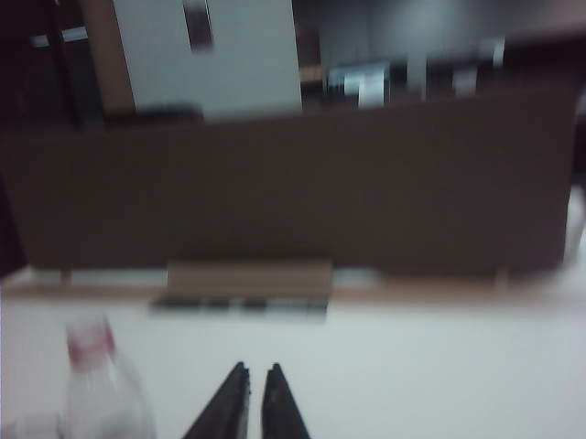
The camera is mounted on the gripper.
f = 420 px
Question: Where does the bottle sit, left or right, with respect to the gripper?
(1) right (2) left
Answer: (2)

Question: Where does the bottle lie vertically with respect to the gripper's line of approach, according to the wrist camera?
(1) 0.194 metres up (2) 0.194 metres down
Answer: (2)

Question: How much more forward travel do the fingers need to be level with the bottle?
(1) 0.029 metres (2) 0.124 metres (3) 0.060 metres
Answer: (2)

